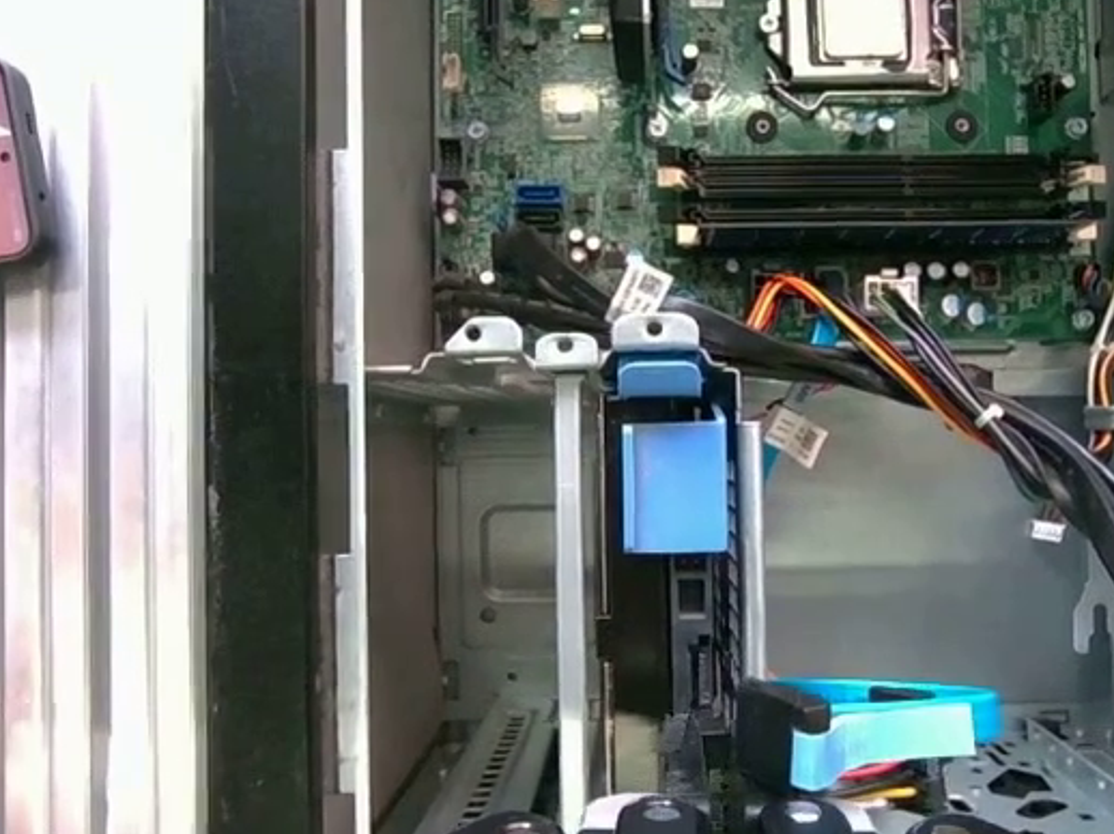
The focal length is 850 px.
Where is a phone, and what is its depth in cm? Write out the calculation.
Position in the image: (11, 179)
Opposite edges: (16, 69), (16, 261)
Apparent span = 261 - 69 = 192 px
True span ~ 7.3 cm
Distance from the camera = focal length * true span / apparent span = 850 * 7.3 / 192 = 32.3 cm
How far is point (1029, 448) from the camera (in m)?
0.255
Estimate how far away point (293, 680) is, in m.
0.150
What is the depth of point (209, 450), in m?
0.151
